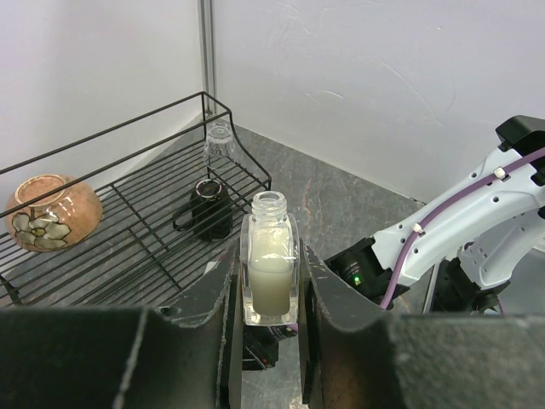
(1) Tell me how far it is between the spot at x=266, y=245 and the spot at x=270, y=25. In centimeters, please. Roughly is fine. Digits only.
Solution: 80
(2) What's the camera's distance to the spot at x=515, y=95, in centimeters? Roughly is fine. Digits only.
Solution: 64
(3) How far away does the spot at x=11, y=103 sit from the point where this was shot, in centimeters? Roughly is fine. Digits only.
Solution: 52
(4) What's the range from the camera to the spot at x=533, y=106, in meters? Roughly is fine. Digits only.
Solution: 0.64
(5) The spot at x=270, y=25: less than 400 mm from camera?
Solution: no
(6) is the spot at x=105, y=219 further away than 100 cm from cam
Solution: no
